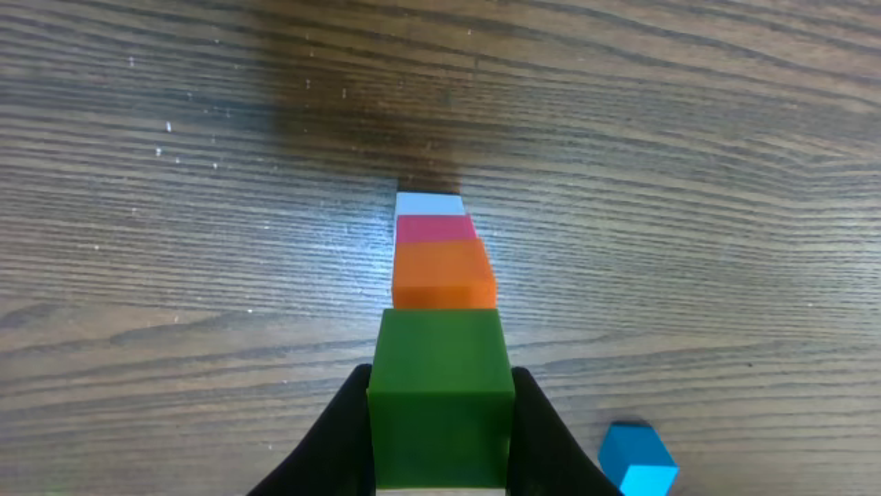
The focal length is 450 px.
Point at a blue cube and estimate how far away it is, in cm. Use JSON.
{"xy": [636, 459], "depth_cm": 22.0}
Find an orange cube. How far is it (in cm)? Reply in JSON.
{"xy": [443, 277], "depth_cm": 11.5}
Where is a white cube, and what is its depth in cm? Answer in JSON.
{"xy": [430, 205], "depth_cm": 17.1}
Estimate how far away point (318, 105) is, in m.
0.16
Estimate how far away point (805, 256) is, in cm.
20.4
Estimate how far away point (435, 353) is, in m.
0.09
